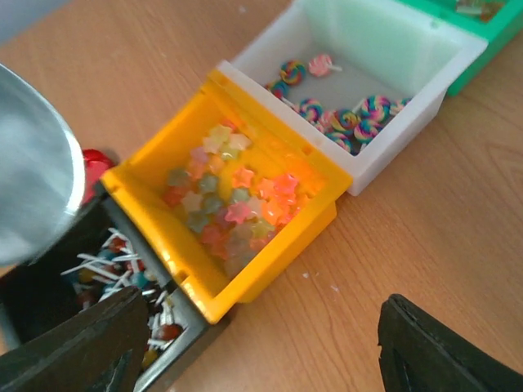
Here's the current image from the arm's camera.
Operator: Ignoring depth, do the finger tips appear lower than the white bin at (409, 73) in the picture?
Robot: yes
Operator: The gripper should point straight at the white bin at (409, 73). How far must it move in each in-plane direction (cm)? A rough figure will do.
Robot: 12 right, 5 up
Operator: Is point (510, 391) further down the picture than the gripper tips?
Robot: yes
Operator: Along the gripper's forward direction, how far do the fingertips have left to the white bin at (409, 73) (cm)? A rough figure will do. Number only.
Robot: 22
